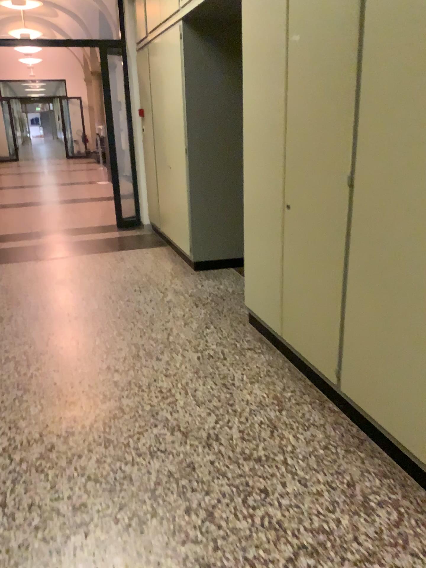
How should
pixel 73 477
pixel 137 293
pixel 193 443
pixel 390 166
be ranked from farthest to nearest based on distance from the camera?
pixel 137 293
pixel 193 443
pixel 73 477
pixel 390 166

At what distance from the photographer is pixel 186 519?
180 cm

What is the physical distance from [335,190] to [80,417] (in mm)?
1677

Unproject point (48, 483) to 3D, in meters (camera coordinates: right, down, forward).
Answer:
(-0.68, 0.86, 1.99)

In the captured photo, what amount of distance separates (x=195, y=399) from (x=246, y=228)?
3.89 feet

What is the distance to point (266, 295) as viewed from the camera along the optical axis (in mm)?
3037

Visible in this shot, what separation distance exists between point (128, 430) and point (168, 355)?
777mm

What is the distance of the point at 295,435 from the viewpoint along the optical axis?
2.24 m

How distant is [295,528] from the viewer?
1733mm

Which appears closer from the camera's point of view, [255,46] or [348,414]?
[348,414]

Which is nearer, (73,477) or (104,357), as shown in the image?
(73,477)

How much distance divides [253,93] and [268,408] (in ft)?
5.81

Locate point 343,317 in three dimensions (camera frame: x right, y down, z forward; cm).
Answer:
(61, 18, 219)

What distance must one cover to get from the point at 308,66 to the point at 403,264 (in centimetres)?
105

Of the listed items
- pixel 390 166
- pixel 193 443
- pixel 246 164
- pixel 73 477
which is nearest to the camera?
pixel 390 166

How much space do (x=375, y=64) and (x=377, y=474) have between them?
1619mm

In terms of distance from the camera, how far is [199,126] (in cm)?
425

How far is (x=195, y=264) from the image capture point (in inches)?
182

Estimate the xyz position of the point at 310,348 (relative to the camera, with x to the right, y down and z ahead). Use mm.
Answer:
(527, 378, 2549)

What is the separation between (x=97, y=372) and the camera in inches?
113

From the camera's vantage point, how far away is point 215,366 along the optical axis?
2887mm

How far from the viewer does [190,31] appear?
4.00 m

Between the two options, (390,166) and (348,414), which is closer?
(390,166)
